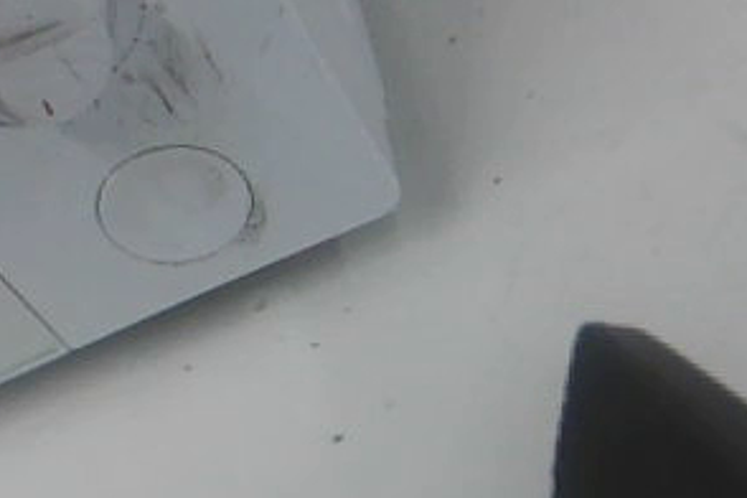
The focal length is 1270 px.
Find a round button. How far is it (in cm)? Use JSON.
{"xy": [174, 204], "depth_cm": 28.8}
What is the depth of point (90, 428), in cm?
31.9
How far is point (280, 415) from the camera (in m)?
0.291
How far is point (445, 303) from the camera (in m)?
0.289
